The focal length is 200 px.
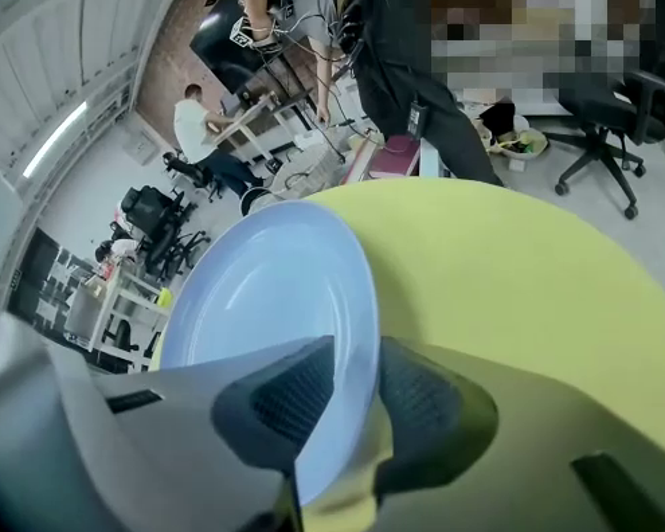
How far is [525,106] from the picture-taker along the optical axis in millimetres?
649

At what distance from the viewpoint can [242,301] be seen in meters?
0.186

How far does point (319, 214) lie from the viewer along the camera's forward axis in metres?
0.147

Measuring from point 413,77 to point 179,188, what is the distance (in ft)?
15.596

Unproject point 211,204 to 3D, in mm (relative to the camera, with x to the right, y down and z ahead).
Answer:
(-2041, -963, 3084)

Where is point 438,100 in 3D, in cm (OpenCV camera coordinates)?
(28.8, -46.1, 40.4)

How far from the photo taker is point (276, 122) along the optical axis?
2.088 m

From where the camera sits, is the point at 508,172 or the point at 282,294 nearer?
the point at 282,294

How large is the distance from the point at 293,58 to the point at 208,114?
0.982 meters

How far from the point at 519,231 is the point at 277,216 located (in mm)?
189

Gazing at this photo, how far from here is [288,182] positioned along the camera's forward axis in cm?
100.6

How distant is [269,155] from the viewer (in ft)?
6.323

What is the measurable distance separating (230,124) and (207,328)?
2.336 m

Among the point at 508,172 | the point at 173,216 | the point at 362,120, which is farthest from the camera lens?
the point at 173,216

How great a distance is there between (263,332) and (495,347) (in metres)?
0.166

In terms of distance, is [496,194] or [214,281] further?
[214,281]

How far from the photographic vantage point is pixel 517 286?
0.092 metres

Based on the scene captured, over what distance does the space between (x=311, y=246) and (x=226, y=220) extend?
8.743 feet

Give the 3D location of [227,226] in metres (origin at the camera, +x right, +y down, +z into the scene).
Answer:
(-1.253, -0.443, 2.281)

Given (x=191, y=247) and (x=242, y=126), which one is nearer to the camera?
(x=242, y=126)

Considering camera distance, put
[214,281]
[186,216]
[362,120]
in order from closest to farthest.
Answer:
1. [214,281]
2. [362,120]
3. [186,216]

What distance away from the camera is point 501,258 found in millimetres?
102

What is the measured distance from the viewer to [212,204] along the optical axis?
10.008 ft
